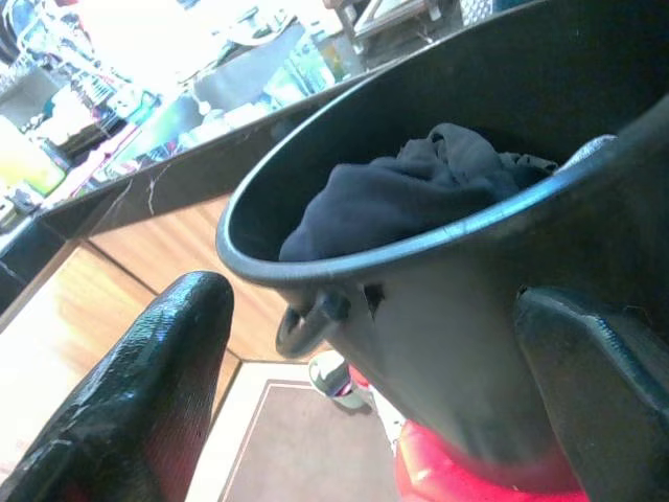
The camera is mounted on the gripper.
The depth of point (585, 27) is 0.307 m.
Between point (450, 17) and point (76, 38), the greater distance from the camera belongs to point (76, 38).
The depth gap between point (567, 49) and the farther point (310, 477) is 0.645 m.
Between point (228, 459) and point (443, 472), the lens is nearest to point (443, 472).
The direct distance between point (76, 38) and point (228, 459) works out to 1.261 m.
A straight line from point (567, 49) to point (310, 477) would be 0.962 m long.
